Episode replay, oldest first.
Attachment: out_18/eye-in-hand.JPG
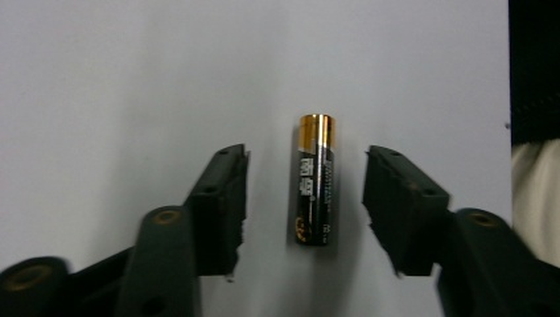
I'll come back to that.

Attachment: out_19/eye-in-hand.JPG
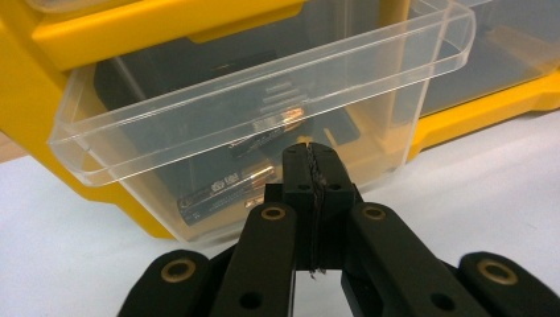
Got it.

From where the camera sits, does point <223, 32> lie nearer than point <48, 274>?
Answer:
Yes.
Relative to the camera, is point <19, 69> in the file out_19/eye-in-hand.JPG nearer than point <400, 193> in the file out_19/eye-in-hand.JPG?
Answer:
Yes.
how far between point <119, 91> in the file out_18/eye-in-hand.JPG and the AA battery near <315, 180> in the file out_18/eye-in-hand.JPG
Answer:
9.4 cm.
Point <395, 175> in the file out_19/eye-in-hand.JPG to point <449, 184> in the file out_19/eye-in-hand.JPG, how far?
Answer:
2.9 cm.
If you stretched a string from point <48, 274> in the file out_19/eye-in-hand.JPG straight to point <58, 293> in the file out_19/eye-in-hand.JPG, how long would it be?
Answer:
1.6 cm.
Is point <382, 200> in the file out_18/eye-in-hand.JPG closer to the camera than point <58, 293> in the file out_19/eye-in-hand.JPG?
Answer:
Yes.
